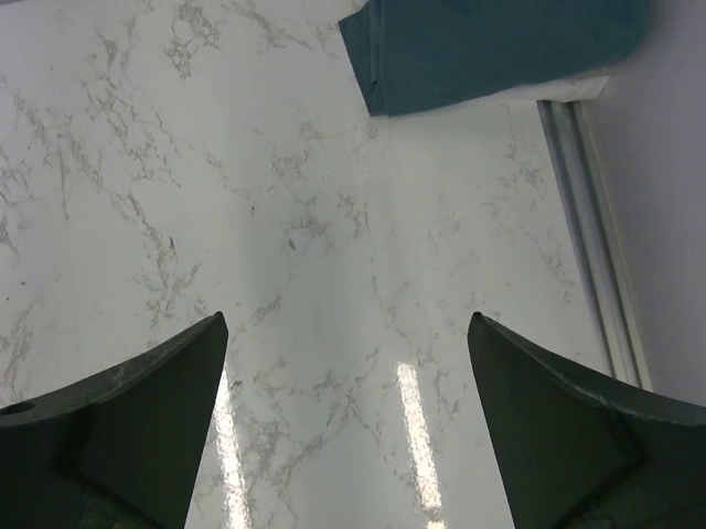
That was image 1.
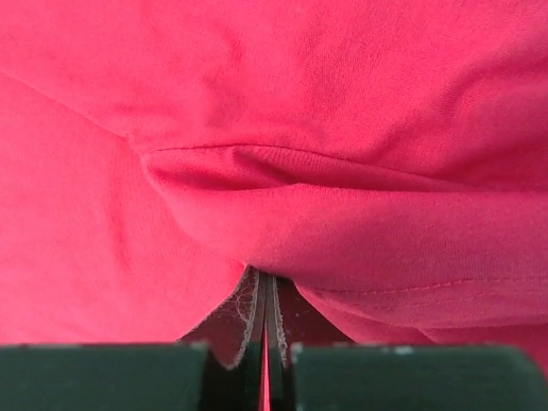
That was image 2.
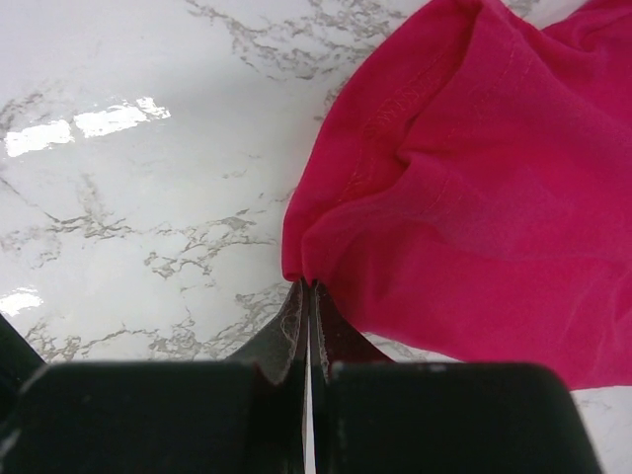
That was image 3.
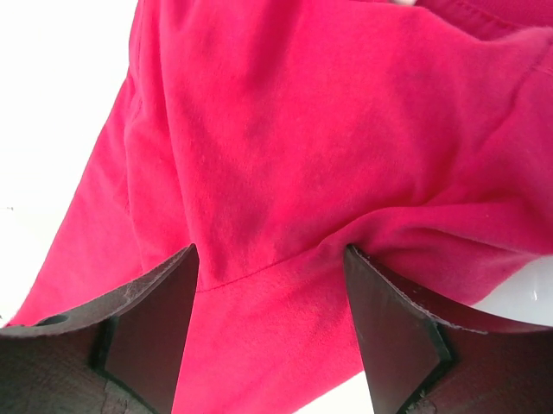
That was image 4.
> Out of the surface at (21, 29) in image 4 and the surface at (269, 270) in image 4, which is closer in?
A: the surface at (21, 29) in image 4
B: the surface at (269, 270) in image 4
B: the surface at (269, 270) in image 4
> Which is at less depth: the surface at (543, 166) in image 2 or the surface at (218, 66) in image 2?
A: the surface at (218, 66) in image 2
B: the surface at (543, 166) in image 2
B: the surface at (543, 166) in image 2
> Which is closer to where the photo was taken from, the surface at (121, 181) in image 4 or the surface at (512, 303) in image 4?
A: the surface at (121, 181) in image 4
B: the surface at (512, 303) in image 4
B: the surface at (512, 303) in image 4
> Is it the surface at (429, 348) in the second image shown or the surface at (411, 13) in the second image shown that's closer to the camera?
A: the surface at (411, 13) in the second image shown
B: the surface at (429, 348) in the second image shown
B: the surface at (429, 348) in the second image shown
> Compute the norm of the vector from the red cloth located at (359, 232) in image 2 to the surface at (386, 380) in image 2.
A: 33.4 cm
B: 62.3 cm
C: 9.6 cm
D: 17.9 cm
C: 9.6 cm
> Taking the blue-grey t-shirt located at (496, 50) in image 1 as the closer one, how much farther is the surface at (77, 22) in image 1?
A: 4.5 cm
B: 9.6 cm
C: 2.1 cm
B: 9.6 cm
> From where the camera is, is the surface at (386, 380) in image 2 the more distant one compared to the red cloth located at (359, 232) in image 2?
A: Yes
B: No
B: No
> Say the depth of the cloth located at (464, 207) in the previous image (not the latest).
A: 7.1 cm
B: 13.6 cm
B: 13.6 cm
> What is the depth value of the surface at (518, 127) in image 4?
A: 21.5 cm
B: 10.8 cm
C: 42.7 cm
B: 10.8 cm
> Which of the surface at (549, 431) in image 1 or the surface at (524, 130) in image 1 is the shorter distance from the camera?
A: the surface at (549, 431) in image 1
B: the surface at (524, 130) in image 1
A: the surface at (549, 431) in image 1
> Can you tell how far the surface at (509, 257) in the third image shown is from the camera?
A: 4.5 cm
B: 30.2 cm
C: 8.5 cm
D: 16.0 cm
D: 16.0 cm
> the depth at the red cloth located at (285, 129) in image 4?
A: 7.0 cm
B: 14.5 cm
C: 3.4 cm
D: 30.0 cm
B: 14.5 cm
